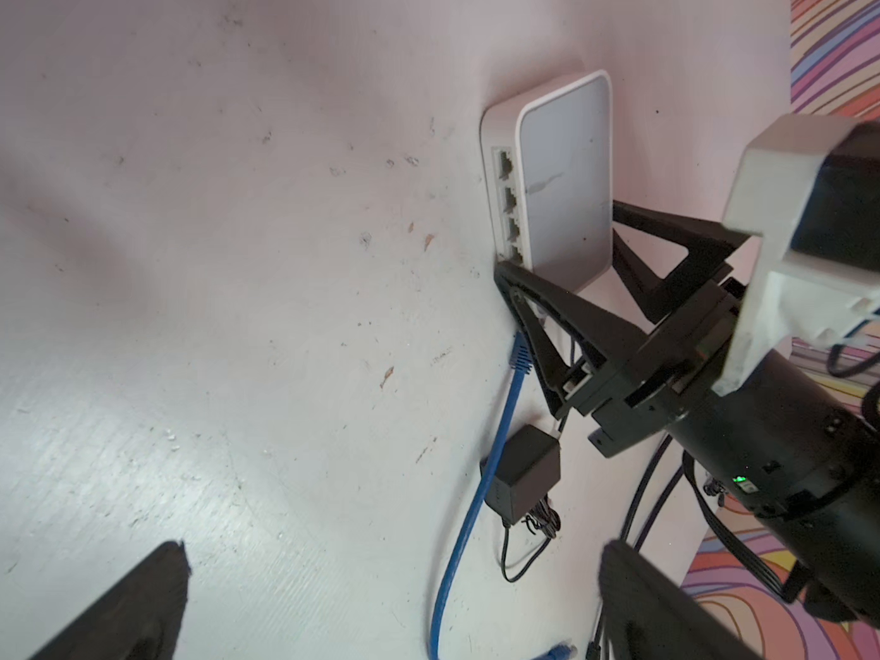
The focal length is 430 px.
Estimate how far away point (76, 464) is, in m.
0.14
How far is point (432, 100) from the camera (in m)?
0.18
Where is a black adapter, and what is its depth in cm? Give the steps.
Position in the image: (526, 477)
Edges: (509, 525), (543, 431)
Size in pixels = sqrt((543 - 509)**2 + (525 - 431)**2) = 100 px
Real size ~ 6.1 cm
Distance from the camera = focal length * real size / size in pixels = 430 * 6.1 / 100 = 26.2 cm
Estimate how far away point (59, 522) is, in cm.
14.0
